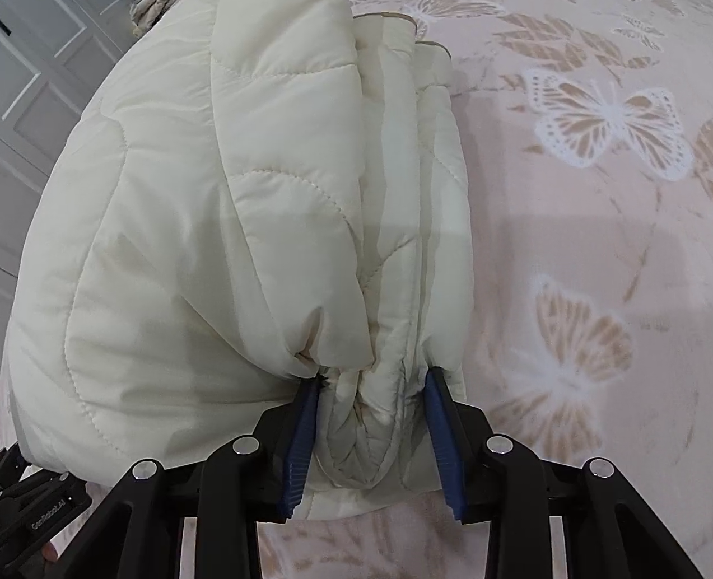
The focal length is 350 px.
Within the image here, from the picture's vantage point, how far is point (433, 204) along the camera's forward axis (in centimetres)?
11.7

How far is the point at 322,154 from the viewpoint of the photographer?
0.321 ft

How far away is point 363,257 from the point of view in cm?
10.6

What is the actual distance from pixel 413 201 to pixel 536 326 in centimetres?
6.8

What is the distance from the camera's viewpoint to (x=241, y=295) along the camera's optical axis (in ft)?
0.35

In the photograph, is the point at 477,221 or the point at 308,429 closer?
the point at 308,429

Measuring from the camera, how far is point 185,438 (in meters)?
0.11

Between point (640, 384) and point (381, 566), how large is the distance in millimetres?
123

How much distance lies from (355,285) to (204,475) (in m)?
0.07

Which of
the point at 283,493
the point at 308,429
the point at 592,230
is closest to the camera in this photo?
the point at 283,493

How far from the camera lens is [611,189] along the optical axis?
128 millimetres

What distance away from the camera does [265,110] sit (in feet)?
0.33

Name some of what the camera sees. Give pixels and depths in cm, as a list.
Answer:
- butterfly-patterned bedspread (625, 232): 11.8 cm
- cream quilted jacket (194, 232): 10.5 cm

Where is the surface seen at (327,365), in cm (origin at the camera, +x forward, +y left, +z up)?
(10.3, 0.9, -2.3)

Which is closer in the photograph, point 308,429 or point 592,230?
point 308,429

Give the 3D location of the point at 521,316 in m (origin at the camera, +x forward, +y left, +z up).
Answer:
(0.125, -0.064, -0.010)

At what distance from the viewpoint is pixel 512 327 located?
0.12 metres

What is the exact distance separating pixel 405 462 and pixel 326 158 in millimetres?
103
